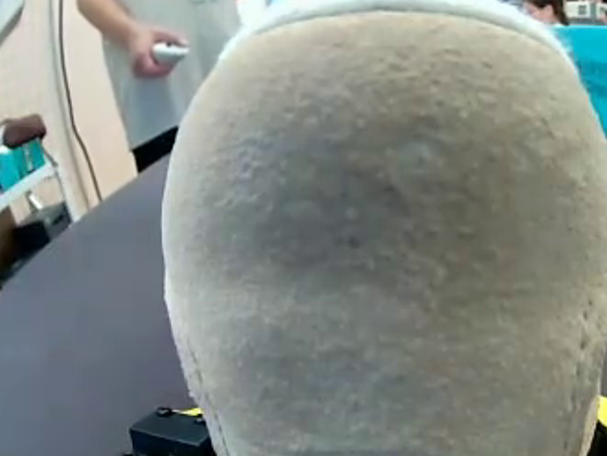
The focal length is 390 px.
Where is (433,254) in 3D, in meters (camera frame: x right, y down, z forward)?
(0.015, 0.003, 0.042)

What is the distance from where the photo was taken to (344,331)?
0.149 feet

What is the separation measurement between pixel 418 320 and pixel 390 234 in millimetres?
11

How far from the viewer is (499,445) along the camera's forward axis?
42mm

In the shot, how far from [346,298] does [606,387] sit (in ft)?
0.411

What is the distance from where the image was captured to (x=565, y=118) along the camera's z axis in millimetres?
40

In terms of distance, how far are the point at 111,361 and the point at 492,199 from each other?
0.207m

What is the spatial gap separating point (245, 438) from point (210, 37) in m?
0.911

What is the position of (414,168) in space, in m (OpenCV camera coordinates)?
(0.012, -0.007, 0.042)

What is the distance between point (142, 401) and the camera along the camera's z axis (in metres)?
0.155

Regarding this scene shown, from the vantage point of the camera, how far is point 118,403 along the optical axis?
0.512ft

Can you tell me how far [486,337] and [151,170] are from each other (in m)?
0.582

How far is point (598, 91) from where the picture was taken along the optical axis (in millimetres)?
352

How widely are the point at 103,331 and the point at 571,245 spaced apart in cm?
24.0

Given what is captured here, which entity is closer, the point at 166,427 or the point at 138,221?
the point at 166,427

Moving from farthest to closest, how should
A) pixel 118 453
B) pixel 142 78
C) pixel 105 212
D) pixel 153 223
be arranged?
pixel 142 78
pixel 105 212
pixel 153 223
pixel 118 453

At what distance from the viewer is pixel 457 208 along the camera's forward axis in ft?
0.135

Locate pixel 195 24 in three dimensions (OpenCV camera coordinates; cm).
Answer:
(-27.0, -44.3, 76.4)

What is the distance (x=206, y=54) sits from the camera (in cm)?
81.2

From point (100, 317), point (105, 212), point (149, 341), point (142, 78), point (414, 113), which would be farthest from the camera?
point (142, 78)

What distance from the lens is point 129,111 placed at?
2.505 feet

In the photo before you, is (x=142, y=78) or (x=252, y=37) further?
(x=142, y=78)

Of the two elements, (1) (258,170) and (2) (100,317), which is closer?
(1) (258,170)
